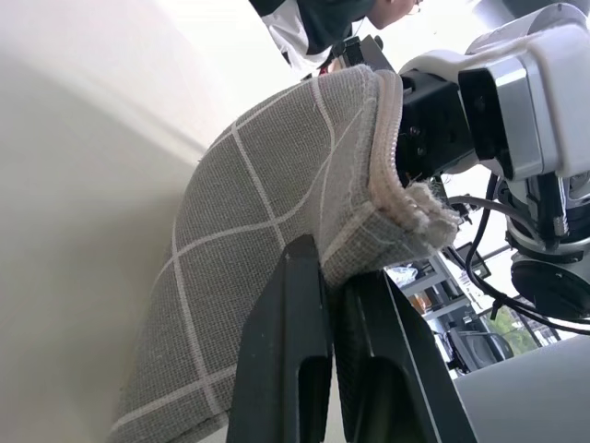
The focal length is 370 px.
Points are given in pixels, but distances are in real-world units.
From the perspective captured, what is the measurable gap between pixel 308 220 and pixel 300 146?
2.8 cm

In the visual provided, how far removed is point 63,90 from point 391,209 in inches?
7.62

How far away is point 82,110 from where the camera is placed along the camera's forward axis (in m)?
0.189

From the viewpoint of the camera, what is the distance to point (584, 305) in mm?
280

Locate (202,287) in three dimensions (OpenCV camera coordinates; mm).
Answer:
(-27, 19, 107)

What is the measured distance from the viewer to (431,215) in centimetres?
6.3

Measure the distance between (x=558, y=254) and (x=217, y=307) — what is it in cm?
29.1

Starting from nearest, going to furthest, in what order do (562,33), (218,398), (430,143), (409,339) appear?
(409,339) → (218,398) → (562,33) → (430,143)

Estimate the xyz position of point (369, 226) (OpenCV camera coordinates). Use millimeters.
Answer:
(13, 1, 63)

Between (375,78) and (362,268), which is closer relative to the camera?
(362,268)

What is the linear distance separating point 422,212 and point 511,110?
8.0cm

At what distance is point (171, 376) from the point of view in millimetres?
92

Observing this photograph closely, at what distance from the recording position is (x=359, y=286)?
0.220 ft

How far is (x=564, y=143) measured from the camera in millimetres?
116

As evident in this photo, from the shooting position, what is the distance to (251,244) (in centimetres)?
11.3

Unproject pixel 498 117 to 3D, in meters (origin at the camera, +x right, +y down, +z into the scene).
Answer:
(0.068, -0.035, 0.120)

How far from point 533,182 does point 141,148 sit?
20.3cm

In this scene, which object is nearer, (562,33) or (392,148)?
(392,148)

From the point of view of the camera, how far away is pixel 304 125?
0.398ft

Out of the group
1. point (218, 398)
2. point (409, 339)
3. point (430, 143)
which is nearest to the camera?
point (409, 339)

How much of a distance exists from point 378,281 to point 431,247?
0.012 m

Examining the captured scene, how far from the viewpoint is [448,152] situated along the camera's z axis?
16.9 cm

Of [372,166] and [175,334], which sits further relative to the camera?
[175,334]
